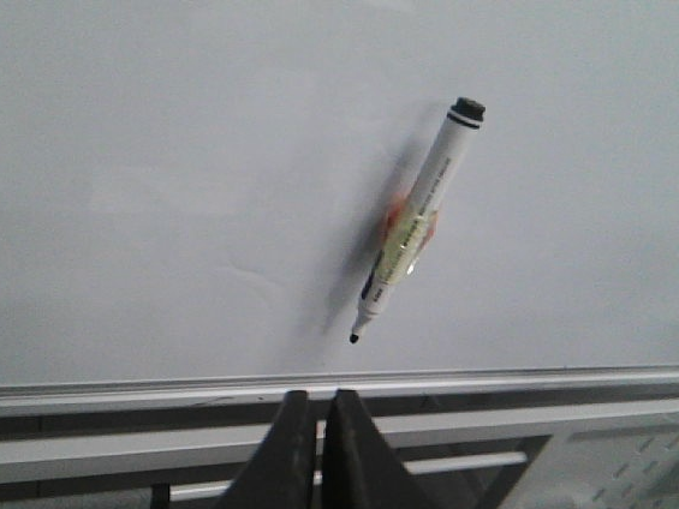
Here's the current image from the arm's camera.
- What is the Euclidean distance from the gripper fingertips to the marker at pixel (404, 240)?
- 16.6 cm
